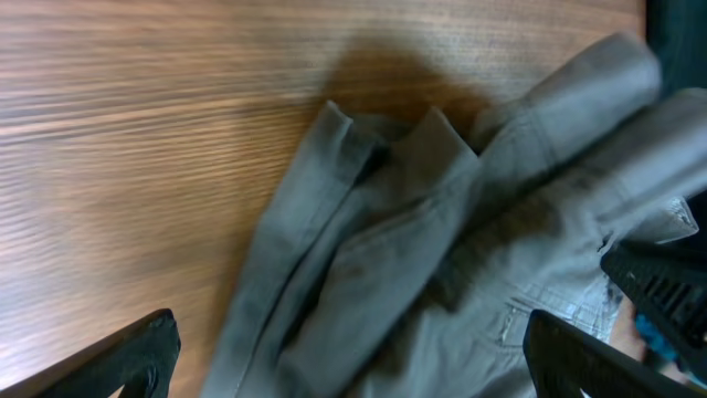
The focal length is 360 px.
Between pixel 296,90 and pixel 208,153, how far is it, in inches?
1.6 in

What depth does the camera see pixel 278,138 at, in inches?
5.5 in

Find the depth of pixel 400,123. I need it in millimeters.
164 mm

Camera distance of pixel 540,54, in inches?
8.1 in

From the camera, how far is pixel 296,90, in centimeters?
13.8 cm

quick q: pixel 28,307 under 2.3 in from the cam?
Nope

